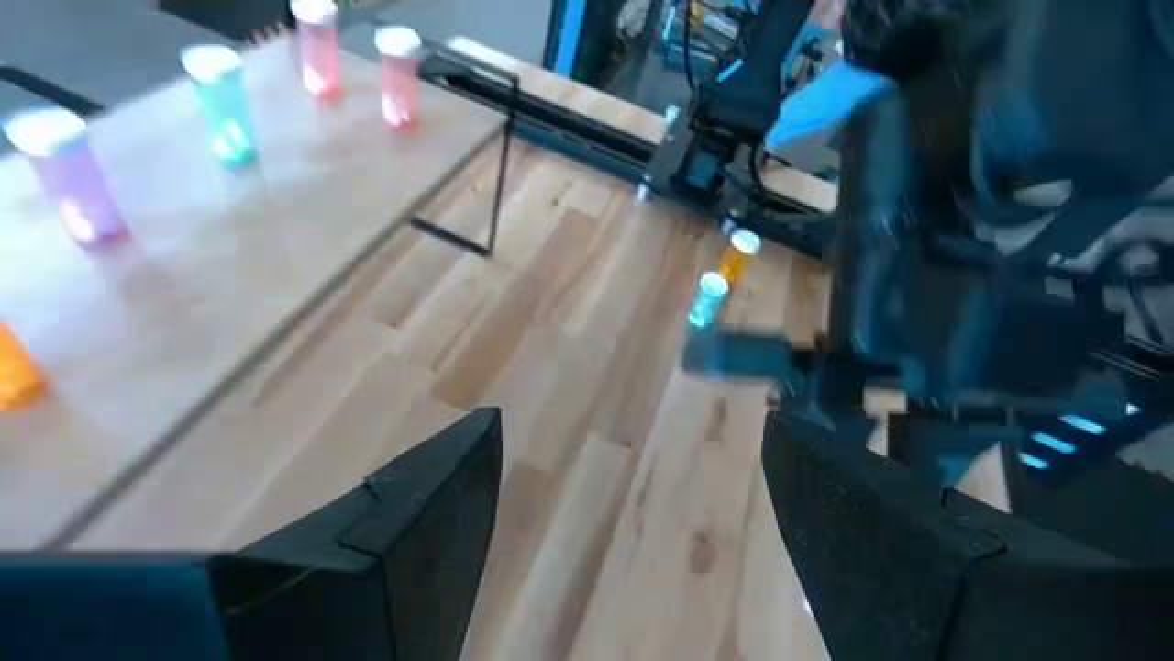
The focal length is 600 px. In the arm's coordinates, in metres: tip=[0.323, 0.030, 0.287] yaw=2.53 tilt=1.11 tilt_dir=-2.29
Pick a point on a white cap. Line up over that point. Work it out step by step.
White cap: at (210, 61)
Where the gripper would land: below the picture
Offset right in the picture ≈ -0.207 m
Offset up in the picture ≈ 0.270 m
Picture right, in the arm's axes = (cos(yaw), sin(yaw)) = (cos(2.53), sin(2.53)) = (-0.819, 0.574)
Picture up, in the arm's axes = (-sin(yaw), cos(yaw)) = (-0.574, -0.819)
Move = offset right × picture right + offset up × picture up = -0.207 × (-0.819, 0.574) + 0.270 × (-0.574, -0.819) = (0.015, -0.340) m
New position = tip + move = (0.323, 0.030) + (0.015, -0.340) = (0.338, -0.310) m
Distance to move = √(0.015² + (-0.340)²) = 0.340 m
Lined up already (within 0.02 m)? 0.340 ≥ 0.02, so no
